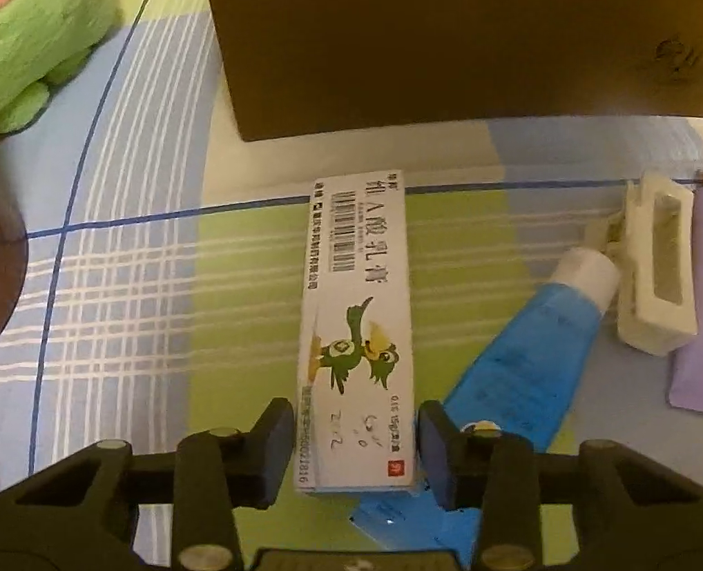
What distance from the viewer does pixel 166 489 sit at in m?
0.090

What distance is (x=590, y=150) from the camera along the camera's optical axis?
25.0 centimetres

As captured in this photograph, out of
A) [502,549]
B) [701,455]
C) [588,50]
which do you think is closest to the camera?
[502,549]

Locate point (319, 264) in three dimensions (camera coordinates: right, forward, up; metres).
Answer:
(-0.011, 0.170, 0.007)

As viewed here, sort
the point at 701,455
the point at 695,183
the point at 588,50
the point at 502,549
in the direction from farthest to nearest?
the point at 695,183 → the point at 588,50 → the point at 701,455 → the point at 502,549

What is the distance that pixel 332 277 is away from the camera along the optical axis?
0.166m

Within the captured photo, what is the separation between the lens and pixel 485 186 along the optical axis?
237 millimetres

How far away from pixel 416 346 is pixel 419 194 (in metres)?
0.074

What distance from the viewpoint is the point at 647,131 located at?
0.259 meters

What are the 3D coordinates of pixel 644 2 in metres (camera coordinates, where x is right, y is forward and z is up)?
(0.137, 0.185, 0.133)

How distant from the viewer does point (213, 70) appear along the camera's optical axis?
273 mm

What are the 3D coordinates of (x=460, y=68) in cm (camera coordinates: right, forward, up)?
(5.1, 22.1, 10.1)

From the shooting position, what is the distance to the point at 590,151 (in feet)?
0.820

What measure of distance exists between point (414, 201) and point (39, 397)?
189mm

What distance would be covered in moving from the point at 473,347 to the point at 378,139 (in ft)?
0.373

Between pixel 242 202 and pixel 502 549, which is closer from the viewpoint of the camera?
pixel 502 549

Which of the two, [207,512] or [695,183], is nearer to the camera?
[207,512]

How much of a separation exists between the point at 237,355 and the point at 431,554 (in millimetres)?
148

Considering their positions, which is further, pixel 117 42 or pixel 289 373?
pixel 117 42

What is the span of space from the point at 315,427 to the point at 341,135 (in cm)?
15.8

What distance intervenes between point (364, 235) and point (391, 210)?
0.015m

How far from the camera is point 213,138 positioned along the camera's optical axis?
0.249 metres

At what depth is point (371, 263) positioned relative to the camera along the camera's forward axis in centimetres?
16.7
